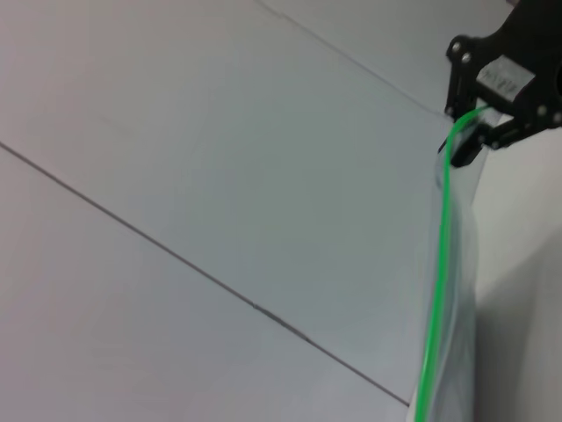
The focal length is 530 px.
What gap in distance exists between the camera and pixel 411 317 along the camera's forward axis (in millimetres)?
533

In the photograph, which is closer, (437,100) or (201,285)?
(201,285)

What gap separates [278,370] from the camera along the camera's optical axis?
466 mm

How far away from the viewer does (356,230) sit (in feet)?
1.824

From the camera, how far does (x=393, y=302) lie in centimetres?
53.3

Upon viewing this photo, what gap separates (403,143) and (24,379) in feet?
1.503

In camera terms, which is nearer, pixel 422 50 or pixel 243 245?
pixel 243 245

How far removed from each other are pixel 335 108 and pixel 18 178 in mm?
343

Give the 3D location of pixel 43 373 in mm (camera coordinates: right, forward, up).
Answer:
(-173, 405, -120)

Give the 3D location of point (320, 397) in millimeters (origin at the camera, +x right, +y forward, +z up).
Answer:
(40, 468, -161)

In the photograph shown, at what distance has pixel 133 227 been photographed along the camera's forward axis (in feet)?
1.570

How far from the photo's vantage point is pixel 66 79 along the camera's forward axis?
52.0 cm

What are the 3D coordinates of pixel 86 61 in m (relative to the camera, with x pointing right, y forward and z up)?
(-0.187, 0.537, 0.152)

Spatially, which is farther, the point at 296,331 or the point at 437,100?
the point at 437,100

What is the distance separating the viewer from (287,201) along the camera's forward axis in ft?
1.783

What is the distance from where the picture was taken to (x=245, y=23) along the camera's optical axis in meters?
0.631

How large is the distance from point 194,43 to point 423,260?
34.3cm

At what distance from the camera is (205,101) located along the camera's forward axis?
0.564 metres

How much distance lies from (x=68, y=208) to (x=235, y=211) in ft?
0.493

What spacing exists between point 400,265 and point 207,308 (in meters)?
0.211

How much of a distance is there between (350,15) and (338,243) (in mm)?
329
